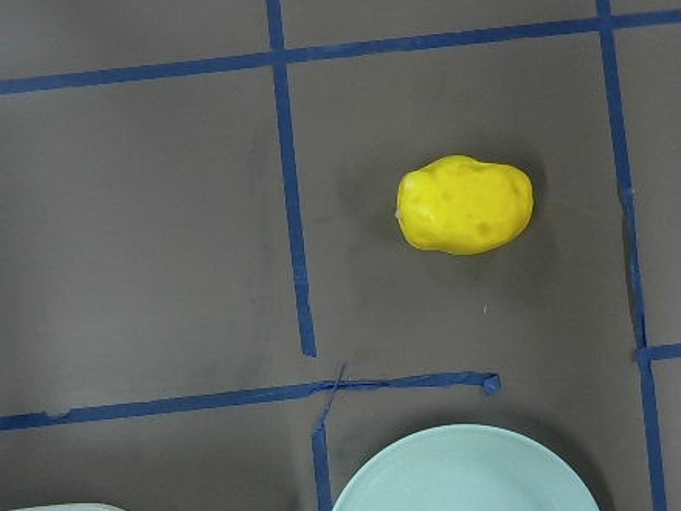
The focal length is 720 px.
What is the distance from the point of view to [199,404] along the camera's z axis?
1.662 feet

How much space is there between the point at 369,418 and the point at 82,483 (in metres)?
0.210

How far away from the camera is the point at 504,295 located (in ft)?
1.688

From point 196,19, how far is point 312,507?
0.358m

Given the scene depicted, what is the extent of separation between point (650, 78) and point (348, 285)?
0.866ft

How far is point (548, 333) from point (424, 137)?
0.544 ft

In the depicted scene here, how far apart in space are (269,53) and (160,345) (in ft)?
0.731

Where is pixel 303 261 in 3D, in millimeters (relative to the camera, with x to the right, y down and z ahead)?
(-27, 5, 513)

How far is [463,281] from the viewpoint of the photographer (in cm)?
51.4

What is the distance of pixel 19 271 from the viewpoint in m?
0.508

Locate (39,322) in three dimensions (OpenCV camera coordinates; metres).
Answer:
(-0.215, 0.048, 0.507)

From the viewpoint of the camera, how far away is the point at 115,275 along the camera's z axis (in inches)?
20.06

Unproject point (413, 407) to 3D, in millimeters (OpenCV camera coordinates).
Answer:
(52, 109, 509)

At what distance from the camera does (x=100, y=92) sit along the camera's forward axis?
51.6 centimetres

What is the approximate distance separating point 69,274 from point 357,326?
0.209 meters

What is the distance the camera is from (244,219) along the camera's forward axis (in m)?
0.513

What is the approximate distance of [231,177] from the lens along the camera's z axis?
0.515 meters

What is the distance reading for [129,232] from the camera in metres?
0.511
